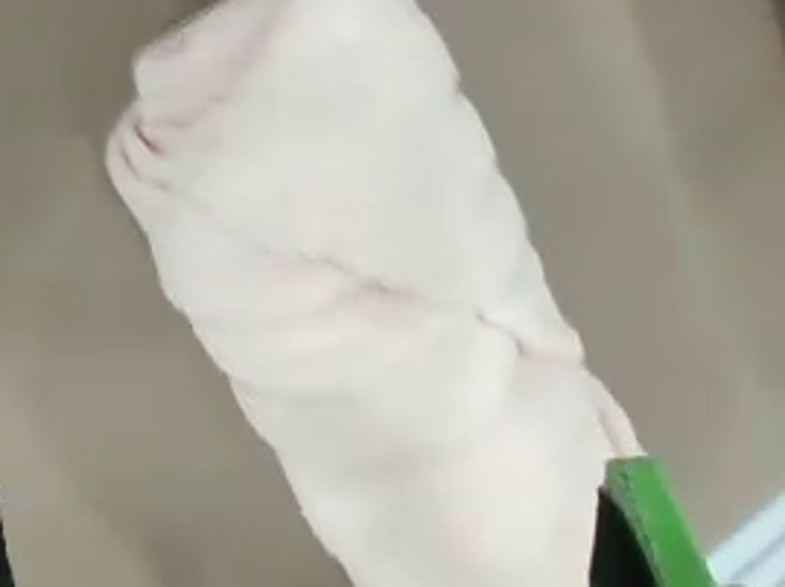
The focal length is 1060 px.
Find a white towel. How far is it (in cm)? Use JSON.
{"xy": [302, 153], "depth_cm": 18.5}
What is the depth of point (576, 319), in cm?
28.2
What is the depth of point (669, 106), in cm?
27.9
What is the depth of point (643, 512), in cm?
11.9
